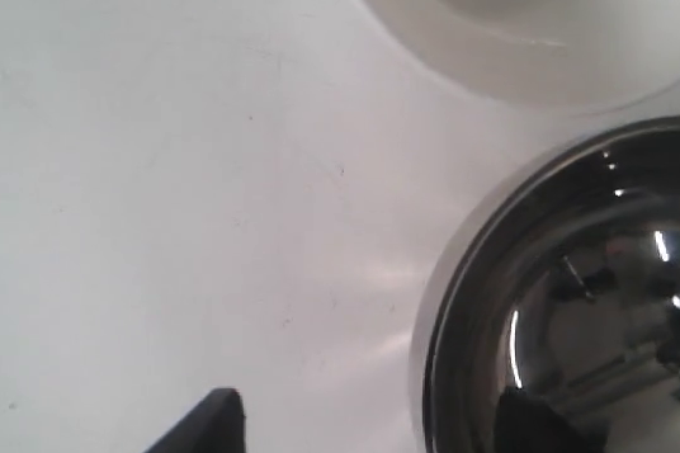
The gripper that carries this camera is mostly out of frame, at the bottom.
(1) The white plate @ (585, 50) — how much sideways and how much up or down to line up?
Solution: 6.1 centimetres to the right and 6.7 centimetres up in the gripper frame.
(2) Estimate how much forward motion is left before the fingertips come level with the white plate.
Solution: 8.8 centimetres along the approach axis.
